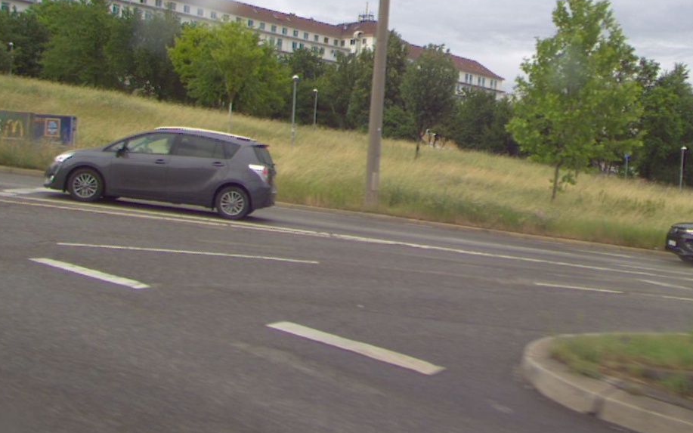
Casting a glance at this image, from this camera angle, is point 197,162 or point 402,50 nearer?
point 197,162

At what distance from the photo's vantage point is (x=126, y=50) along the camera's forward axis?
233 ft

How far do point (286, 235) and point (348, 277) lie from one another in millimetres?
4272

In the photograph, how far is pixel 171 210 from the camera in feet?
51.3

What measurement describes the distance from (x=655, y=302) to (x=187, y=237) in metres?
6.63

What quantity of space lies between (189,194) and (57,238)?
527 cm

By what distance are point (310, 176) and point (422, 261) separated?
1277cm

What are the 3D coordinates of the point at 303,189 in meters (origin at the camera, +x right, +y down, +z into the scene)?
(-1.20, -0.77, 21.88)

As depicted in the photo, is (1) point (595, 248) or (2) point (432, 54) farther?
(2) point (432, 54)

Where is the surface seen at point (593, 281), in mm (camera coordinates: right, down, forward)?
(3886, 991, 11422)

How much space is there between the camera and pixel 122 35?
7007 cm

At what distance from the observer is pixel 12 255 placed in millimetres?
8002

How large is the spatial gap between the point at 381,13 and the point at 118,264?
48.1 feet

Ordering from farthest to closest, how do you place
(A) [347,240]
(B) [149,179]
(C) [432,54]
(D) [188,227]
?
(C) [432,54], (B) [149,179], (A) [347,240], (D) [188,227]

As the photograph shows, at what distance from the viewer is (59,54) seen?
77261 millimetres

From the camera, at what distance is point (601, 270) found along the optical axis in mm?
13733

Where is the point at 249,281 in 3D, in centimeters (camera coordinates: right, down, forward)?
(-99, 64, 796)

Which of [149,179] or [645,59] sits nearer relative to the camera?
[149,179]

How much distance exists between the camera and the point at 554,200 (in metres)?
25.9

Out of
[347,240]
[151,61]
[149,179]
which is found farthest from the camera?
[151,61]

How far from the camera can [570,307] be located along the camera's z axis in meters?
8.42

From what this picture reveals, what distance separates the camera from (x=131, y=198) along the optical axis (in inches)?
589

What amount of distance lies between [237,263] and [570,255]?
1013cm
